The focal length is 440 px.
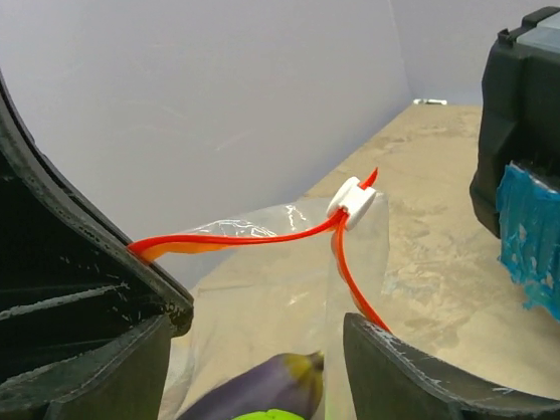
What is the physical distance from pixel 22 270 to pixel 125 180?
1.334ft

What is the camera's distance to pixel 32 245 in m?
0.116

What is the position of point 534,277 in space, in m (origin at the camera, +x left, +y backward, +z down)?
(-0.158, -0.276, 0.042)

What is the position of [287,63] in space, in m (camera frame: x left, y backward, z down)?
(-0.009, -0.604, -0.201)

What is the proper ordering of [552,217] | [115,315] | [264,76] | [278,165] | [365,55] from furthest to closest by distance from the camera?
[365,55] → [278,165] → [264,76] → [552,217] → [115,315]

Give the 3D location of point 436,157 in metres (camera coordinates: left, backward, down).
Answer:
(-0.205, -0.582, -0.069)

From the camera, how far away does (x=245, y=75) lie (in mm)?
570

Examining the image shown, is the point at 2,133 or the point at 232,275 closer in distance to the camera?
the point at 2,133

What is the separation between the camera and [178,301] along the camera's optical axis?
0.156 meters

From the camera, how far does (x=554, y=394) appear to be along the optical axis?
0.979 ft

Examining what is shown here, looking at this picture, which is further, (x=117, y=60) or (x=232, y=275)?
(x=232, y=275)

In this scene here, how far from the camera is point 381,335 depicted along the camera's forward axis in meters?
0.116

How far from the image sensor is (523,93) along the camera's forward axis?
0.868ft

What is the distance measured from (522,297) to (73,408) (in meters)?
0.380

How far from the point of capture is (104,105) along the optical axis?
1.556 feet

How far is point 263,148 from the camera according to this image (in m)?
0.611

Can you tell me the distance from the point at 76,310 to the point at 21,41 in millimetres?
395

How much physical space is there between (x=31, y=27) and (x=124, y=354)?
437 millimetres

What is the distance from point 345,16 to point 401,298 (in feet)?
1.421

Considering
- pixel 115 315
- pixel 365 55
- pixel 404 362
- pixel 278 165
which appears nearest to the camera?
pixel 404 362

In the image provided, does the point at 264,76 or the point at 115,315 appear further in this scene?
the point at 264,76

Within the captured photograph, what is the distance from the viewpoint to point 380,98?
726 millimetres
